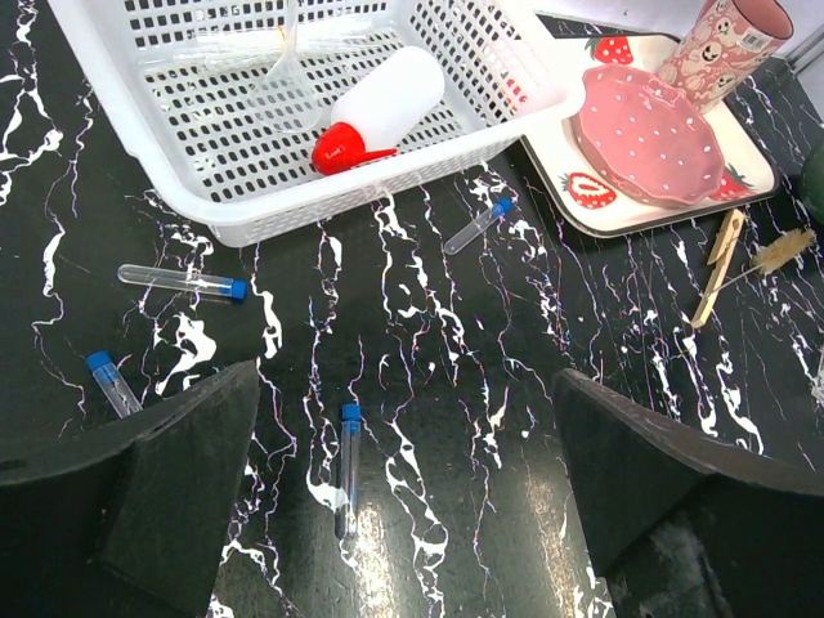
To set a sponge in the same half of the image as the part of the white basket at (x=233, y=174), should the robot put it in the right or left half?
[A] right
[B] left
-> B
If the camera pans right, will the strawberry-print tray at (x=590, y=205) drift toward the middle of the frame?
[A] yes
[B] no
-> A
